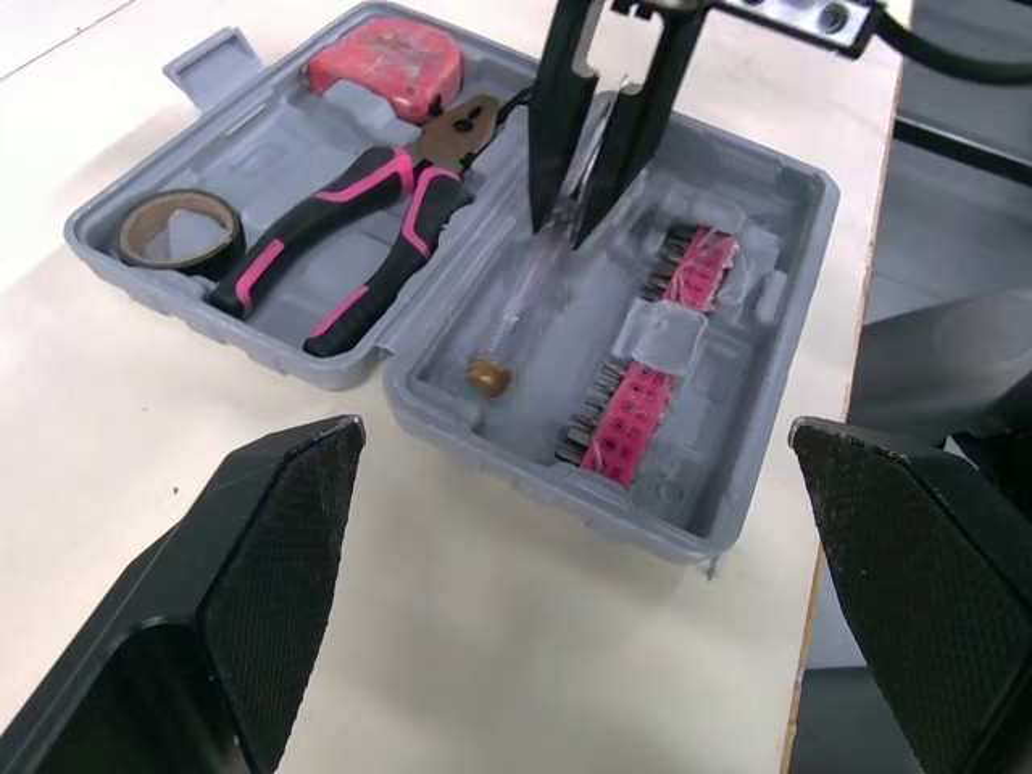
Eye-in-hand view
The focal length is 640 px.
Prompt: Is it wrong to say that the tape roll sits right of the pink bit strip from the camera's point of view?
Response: Yes

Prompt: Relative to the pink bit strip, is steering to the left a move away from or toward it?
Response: Toward

